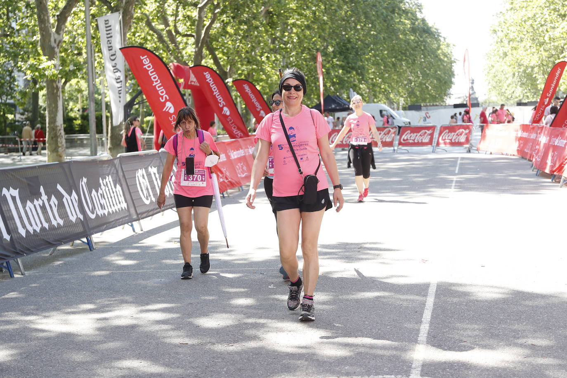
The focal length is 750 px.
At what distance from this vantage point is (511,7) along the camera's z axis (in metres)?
52.4

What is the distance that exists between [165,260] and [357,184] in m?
5.83

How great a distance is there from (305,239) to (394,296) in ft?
3.95

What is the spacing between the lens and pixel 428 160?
85.4 ft

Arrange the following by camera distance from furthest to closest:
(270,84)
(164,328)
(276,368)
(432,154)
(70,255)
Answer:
(270,84), (432,154), (70,255), (164,328), (276,368)

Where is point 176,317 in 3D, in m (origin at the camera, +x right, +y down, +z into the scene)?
(-0.88, 1.05, 6.10)

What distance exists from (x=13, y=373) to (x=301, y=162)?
2520mm

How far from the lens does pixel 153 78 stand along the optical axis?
15.8 metres

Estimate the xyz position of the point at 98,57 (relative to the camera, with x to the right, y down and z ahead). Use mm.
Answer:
(-9271, -6578, 37594)

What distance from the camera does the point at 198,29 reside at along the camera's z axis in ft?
95.3

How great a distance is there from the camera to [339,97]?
1918 inches

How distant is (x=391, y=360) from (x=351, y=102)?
8.46m

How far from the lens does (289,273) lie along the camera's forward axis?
6121mm

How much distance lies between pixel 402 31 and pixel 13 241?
1896 inches

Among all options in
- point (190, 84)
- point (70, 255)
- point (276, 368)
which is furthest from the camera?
point (190, 84)

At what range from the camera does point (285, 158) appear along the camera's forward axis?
5.80 metres

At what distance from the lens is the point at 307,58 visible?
40.4 meters

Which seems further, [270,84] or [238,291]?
[270,84]

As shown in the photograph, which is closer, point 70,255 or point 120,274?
point 120,274

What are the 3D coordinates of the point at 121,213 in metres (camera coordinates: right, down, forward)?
(-2.35, 0.35, 10.82)

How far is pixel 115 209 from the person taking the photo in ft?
35.0

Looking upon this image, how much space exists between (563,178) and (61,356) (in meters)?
13.0

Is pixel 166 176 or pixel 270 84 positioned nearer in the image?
pixel 166 176
